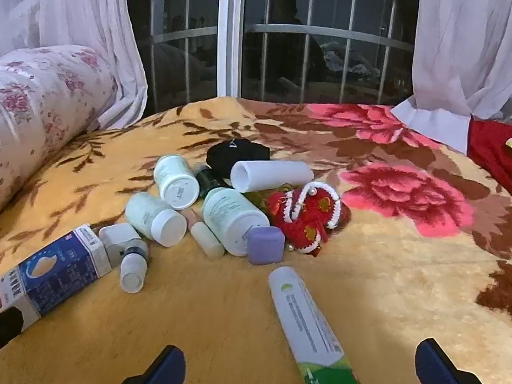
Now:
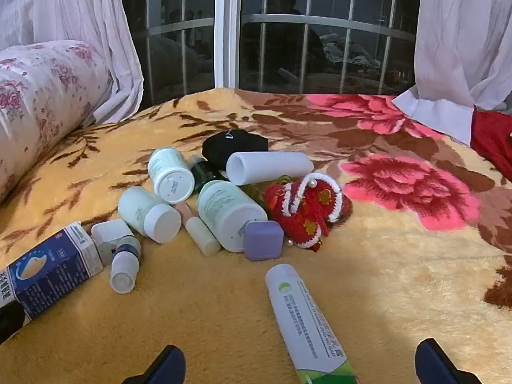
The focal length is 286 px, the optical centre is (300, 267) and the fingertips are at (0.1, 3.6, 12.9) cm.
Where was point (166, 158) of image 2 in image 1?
[172, 165]
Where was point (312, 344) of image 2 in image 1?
[312, 339]
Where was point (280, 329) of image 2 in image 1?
[282, 326]
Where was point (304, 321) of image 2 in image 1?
[305, 318]
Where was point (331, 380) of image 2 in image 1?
[330, 372]
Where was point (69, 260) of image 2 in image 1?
[79, 261]
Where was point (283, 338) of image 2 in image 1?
[285, 334]
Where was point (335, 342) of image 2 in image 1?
[333, 339]
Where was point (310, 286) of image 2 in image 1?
[310, 287]
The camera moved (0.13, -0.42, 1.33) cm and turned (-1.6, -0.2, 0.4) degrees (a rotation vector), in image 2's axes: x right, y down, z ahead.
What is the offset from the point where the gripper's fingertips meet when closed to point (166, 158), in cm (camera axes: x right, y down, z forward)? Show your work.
In image 1: (172, 165)
Lens distortion: too large to triangulate
Depth ≈ 27.9 cm
Right of the camera ≈ -15.0 cm
Down from the camera ≈ -12.2 cm
Offset = (right, down, depth) - fingertips = (-15.0, -12.2, 27.9) - (0.1, 3.6, 12.9) = (-15.1, -15.8, 15.0) cm
Between the fingers? no
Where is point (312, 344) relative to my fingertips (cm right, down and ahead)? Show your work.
In image 1: (312, 339)
Lens distortion: small
Without the rotation = (312, 339) rotated by (1.6, 0.2, -0.4) degrees = (313, 330)
Shift in y = 330 - 344 = -14 px
Pixels from centre = 330 - 267 = 63 px
Depth = (focal length × move down - pixels from centre × move ahead) / shift = (286 × (-0.42) - 63 × 1.33) / (-14) = (-120.12 - 83.79) / (-14) = -203.91 / (-14) = 14.6 cm
Right of the camera ≈ 0.6 cm
Down from the camera ≈ 4.1 cm
Offset = (right, down, depth) - fingertips = (0.6, 4.1, 14.6) - (0.1, 3.6, 12.9) = (0.5, 0.5, 1.7) cm
Between the fingers? no
